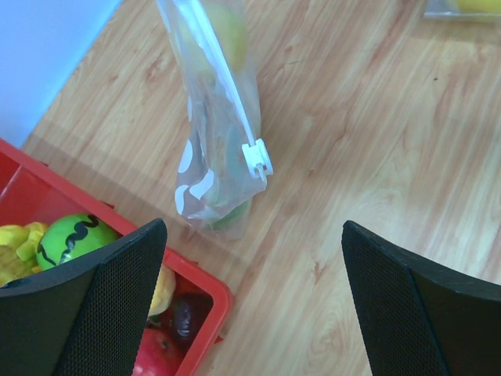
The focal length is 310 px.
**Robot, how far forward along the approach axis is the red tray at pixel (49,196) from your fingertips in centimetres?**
Approximately 19.8 cm.

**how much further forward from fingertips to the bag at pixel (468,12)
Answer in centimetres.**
Approximately 28.0 cm.

